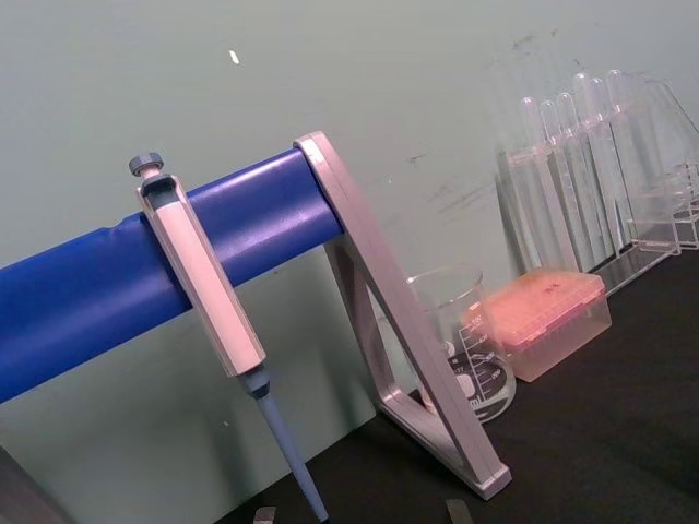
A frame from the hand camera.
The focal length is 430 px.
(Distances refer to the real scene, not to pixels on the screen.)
dist the spot at (178, 133) to the spot at (343, 340) - 278 mm.
Euclidean the spot at (507, 111)–the spot at (457, 239) - 184 mm.
depth reading for the spot at (572, 218) - 592 mm.
